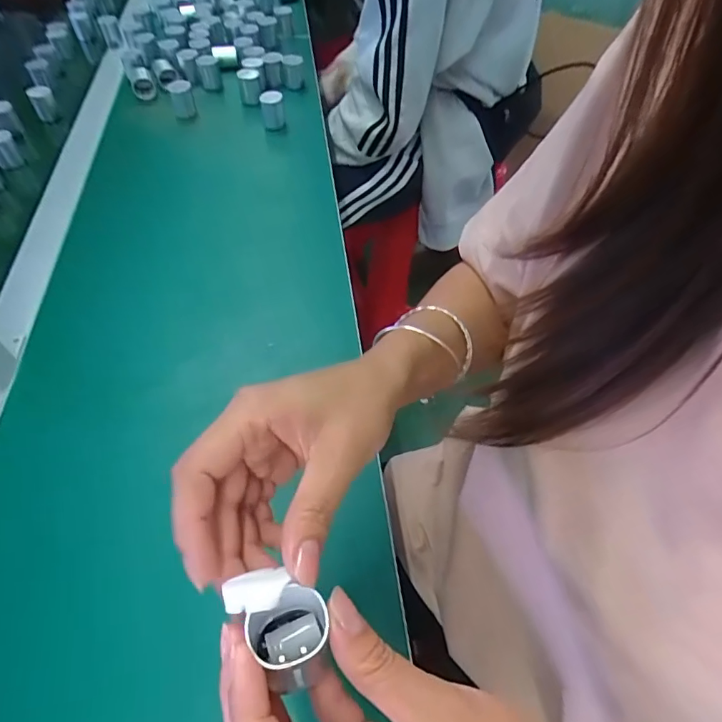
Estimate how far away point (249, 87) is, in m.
0.685
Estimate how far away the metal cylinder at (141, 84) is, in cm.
73.4
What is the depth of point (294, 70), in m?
0.692
